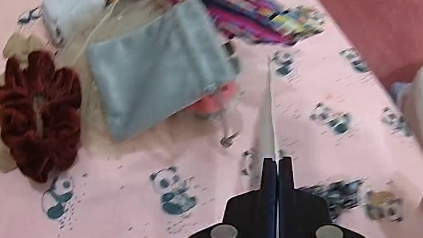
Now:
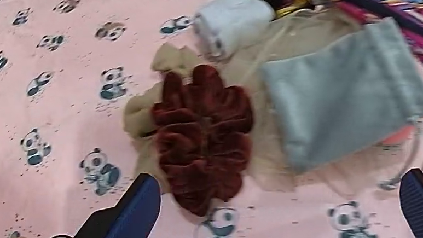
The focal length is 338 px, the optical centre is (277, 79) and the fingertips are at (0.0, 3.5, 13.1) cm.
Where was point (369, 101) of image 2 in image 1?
[172, 74]
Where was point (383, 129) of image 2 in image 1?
[184, 99]
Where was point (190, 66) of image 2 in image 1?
[29, 52]
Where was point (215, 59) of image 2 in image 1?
[56, 45]
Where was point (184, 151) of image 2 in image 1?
[18, 125]
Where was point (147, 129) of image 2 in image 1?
out of view
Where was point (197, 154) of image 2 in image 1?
[29, 127]
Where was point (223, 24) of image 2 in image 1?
[61, 13]
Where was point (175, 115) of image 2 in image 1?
[11, 94]
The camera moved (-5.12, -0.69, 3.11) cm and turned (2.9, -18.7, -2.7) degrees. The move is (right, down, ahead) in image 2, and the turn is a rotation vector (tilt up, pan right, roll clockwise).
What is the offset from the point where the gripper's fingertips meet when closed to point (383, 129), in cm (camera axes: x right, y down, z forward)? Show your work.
Match in image 1: (184, 99)
Lens distortion: too large to triangulate
Estimated depth ≈ 18.6 cm
Right of the camera ≈ 6.1 cm
Down from the camera ≈ 2.9 cm
Offset = (right, down, depth) - fingertips = (6.1, 2.9, 18.6) - (0.0, 3.5, 13.1) = (6.1, -0.6, 5.5) cm
Between the fingers? no
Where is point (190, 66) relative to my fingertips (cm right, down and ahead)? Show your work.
Match in image 1: (29, 52)
Lens distortion: too large to triangulate
Estimated depth ≈ 24.5 cm
Right of the camera ≈ -6.5 cm
Down from the camera ≈ -1.0 cm
Offset = (right, down, depth) - fingertips = (-6.5, -1.0, 24.5) - (0.0, 3.5, 13.1) = (-6.5, -4.5, 11.4) cm
Between the fingers? no
